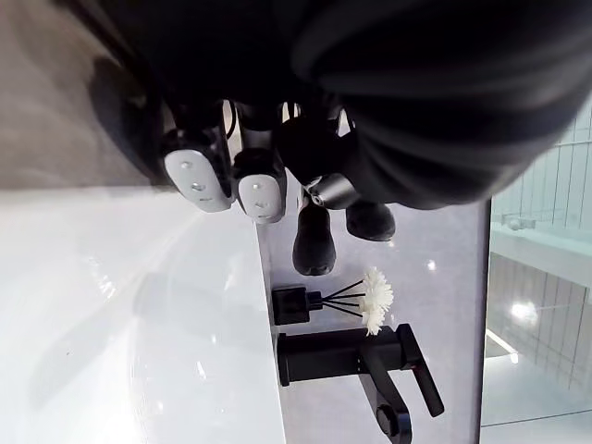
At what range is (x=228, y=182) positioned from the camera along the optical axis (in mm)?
109

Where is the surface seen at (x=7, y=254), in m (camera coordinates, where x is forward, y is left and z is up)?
(0.093, 0.101, -0.008)

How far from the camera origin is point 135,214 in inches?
5.47

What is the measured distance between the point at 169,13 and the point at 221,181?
0.051 metres

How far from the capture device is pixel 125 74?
90 mm

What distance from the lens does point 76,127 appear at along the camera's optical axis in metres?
0.086

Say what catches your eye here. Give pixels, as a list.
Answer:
- faucet (341, 357)

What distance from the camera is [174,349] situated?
0.770 feet

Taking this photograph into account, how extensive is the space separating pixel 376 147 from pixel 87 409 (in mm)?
269

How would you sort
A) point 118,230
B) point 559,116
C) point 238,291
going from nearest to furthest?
point 559,116
point 118,230
point 238,291

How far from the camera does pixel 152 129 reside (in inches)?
4.45

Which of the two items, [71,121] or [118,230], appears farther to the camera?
[118,230]

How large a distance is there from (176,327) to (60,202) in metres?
0.164

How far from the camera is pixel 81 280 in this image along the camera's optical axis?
139 millimetres

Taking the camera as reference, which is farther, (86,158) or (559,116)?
(86,158)

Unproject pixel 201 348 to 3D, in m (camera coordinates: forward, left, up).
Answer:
(0.242, 0.090, -0.102)

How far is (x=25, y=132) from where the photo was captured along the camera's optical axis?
7.4 centimetres

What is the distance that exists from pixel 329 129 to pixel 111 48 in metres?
0.069
